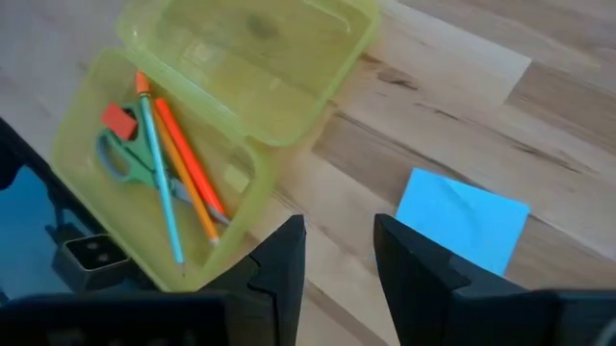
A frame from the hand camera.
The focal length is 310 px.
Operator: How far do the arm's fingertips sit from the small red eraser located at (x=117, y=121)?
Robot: My estimate: 0.298 m.
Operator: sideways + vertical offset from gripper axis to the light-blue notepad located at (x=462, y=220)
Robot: Go 0.090 m right and 0.049 m down.
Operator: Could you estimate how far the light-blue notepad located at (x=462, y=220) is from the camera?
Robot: That's 0.213 m.
